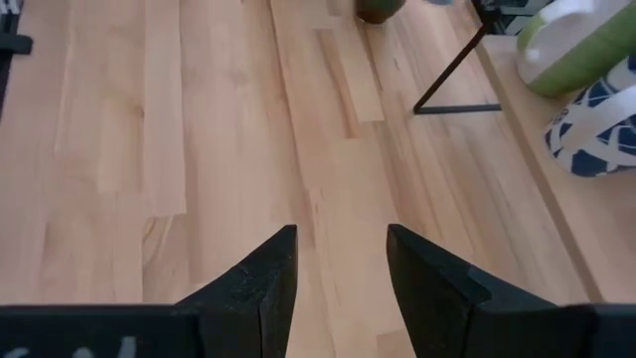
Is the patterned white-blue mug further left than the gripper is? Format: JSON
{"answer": false}
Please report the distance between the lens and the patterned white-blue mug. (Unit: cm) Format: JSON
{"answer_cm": 25.6}
